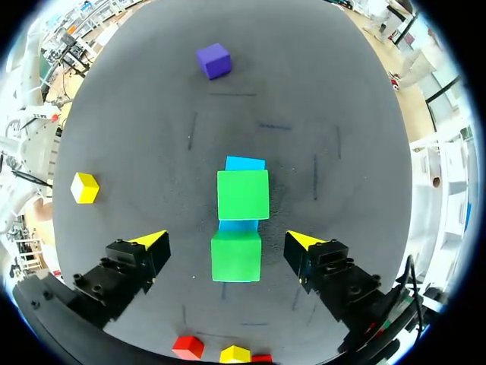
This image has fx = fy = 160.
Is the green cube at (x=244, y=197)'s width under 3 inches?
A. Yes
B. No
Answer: A
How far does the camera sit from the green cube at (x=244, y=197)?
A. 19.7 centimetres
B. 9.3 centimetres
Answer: B
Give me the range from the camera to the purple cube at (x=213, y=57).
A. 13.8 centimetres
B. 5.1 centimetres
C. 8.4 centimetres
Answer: A
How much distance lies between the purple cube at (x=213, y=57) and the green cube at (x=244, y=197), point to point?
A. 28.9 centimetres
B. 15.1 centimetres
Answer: B
